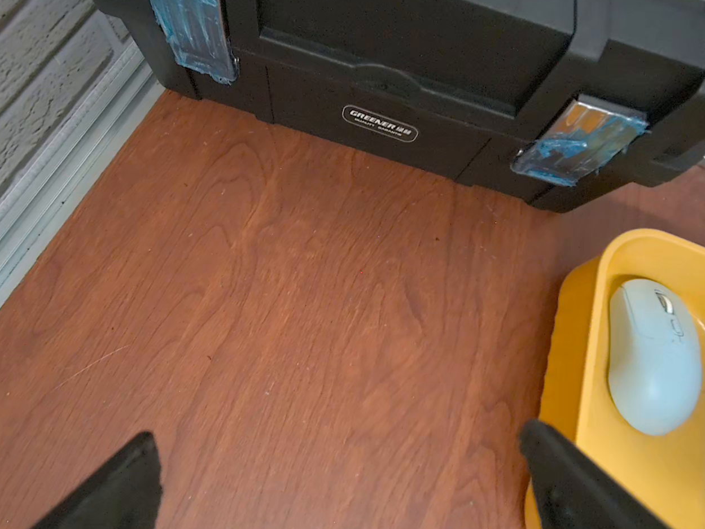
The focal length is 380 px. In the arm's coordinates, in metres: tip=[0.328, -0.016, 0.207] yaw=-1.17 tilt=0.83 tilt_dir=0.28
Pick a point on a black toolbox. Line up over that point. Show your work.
Black toolbox: at (410, 15)
Where the gripper would land: (315, 390)
Error right in the picture ≈ 0.039 m
Error up in the picture ≈ 0.184 m
Picture right, in the arm's axes = (cos(yaw), sin(yaw)) = (cos(-1.17), sin(-1.17)) = (0.390, -0.921)
Picture up, in the arm's axes = (-sin(yaw), cos(yaw)) = (0.921, 0.390)
Move = error right * picture right + error up * picture up = 0.039 * (0.390, -0.921) + 0.184 * (0.921, 0.390) = (0.185, 0.036) m
Goal = tip + move = (0.328, -0.016) + (0.185, 0.036) = (0.513, 0.020) m
Length of the move = sqrt(0.185^2 + 0.036^2) = 0.188 m
Already lined up (within 0.02 m)? 0.188 >= 0.02, so no
